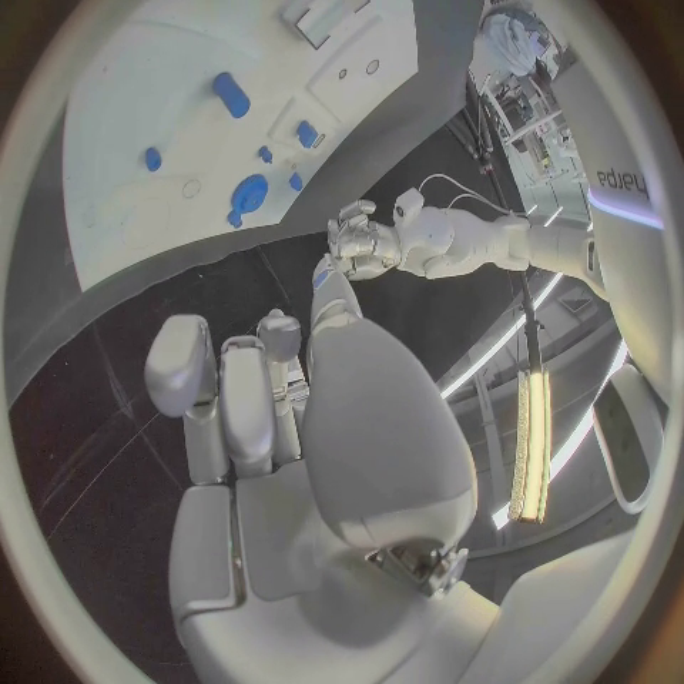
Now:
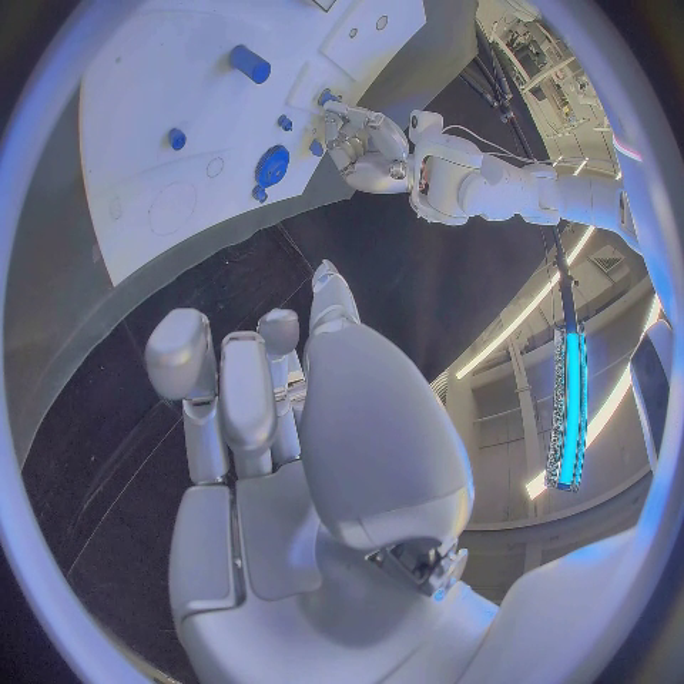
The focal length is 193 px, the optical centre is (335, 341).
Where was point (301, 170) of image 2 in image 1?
[279, 201]
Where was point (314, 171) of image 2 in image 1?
[292, 203]
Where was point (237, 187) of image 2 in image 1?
[212, 210]
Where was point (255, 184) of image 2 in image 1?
[231, 209]
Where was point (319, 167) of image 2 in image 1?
[298, 200]
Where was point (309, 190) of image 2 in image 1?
[287, 220]
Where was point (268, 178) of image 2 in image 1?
[244, 205]
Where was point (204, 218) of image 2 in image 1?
[177, 237]
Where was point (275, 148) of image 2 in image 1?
[254, 178]
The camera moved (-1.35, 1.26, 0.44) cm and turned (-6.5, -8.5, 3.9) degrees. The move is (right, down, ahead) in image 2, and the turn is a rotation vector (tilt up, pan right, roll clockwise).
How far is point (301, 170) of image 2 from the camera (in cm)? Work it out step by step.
In image 1: (279, 201)
Lens distortion: too large to triangulate
Depth ≈ 32.1 cm
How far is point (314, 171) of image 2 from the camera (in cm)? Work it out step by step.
In image 1: (292, 203)
Lens distortion: too large to triangulate
Depth ≈ 36.2 cm
